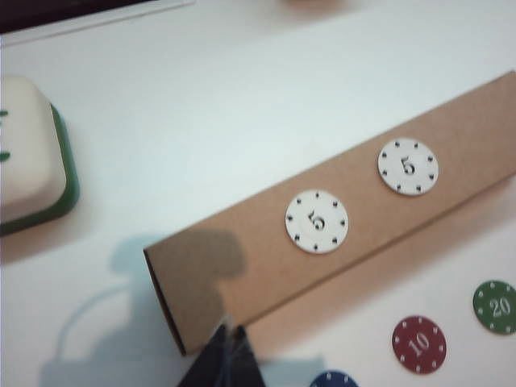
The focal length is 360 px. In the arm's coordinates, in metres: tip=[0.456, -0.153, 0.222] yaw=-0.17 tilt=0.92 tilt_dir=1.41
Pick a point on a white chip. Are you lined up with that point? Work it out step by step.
White chip: at (316, 217)
Where the gripper would land if it went straight down: (252, 351)
Error right in the picture ≈ 0.040 m
Error up in the picture ≈ 0.075 m
Picture right, in the arm's axes = (cos(yaw), sin(yaw)) = (cos(-0.17), sin(-0.17)) = (0.986, -0.169)
Picture up, in the arm's axes = (-sin(yaw), cos(yaw)) = (0.169, 0.986)
Move = error right * picture right + error up * picture up = 0.040 * (0.986, -0.169) + 0.075 * (0.169, 0.986) = (0.052, 0.067) m
Goal = tip + move = (0.456, -0.153) + (0.052, 0.067) = (0.508, -0.086) m
Distance to move = sqrt(0.052^2 + 0.067^2) = 0.085 m
Lined up (within 0.02 m)? 0.085 >= 0.02, so no
